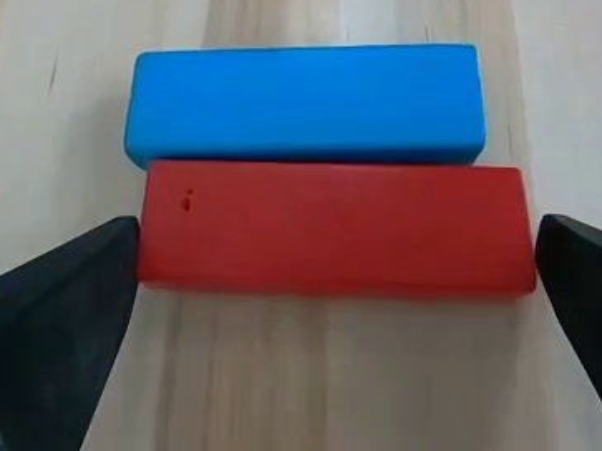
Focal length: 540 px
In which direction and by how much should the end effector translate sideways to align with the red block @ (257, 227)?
It's 0.019 metres left.
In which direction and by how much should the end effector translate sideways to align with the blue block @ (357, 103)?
It's 0.001 metres right.
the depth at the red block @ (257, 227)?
Its depth is about 0.106 metres.
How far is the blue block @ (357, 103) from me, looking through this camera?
Estimated at 0.112 metres.
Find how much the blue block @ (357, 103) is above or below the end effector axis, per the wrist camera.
Looks like 0.026 metres up.
